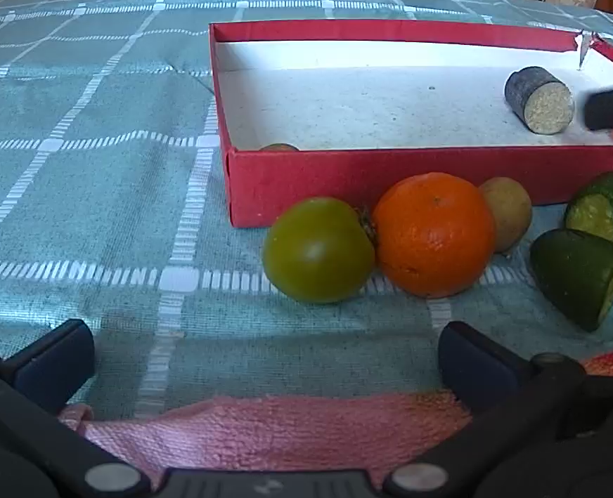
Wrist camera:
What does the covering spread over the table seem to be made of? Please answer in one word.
Fabric
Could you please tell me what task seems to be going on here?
The gripper seems to be handling or sorting the items in and around a shallow box.
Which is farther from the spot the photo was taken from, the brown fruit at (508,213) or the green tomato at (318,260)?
the brown fruit
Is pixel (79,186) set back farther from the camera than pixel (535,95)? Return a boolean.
false
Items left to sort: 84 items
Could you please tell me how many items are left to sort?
84 items
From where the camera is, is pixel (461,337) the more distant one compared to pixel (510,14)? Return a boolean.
false
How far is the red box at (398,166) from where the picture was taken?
192mm
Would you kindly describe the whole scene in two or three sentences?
A shallow red box with a white interior sits on a blue-green checked tablecloth, with a short cylindrical piece with a dark side and pale end inside it. In front of the box are a round green fruit, an orange one, a smaller brownish one and some dark green pieces. Black gripper parts and a pink cloth are visible along the bottom of the view.
